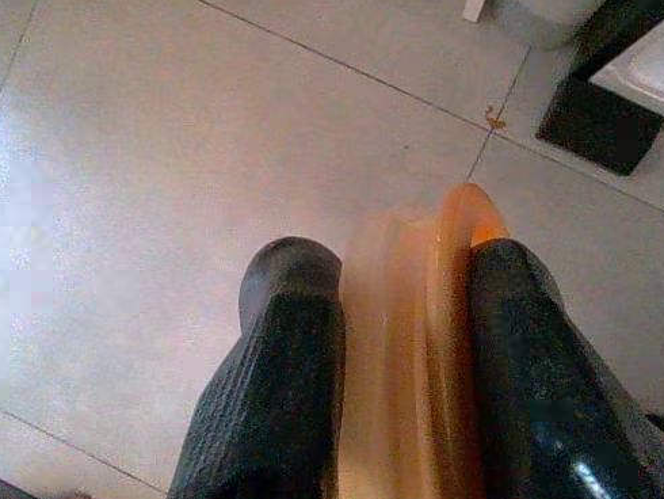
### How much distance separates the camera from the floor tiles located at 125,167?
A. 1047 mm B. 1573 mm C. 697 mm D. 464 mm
C. 697 mm

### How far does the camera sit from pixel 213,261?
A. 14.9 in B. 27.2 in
B. 27.2 in

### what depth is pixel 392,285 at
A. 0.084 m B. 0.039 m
A. 0.084 m

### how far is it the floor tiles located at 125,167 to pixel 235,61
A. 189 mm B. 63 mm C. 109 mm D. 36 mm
A. 189 mm

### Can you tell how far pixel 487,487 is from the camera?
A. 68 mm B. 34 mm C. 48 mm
A. 68 mm

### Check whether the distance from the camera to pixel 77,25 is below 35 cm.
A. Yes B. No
B. No

